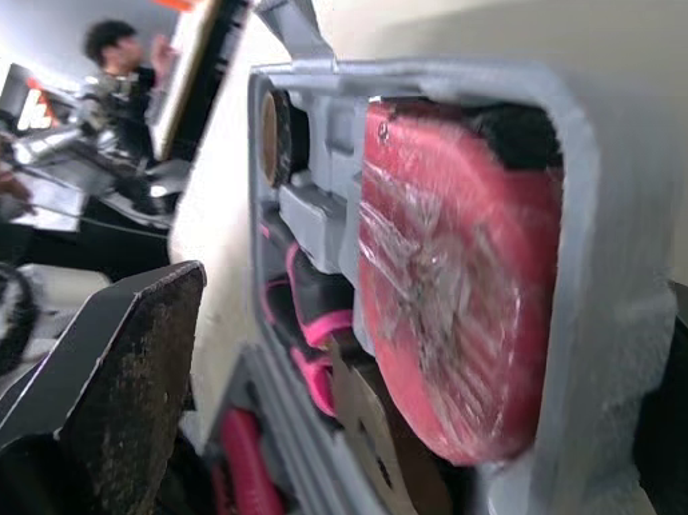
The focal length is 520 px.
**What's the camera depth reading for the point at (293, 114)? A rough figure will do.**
17 centimetres, roughly.

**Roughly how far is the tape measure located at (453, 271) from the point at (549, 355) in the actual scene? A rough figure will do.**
It comes to 2 centimetres.

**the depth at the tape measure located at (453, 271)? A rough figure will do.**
It's 8 centimetres away.

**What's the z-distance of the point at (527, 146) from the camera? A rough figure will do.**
7 centimetres, roughly.

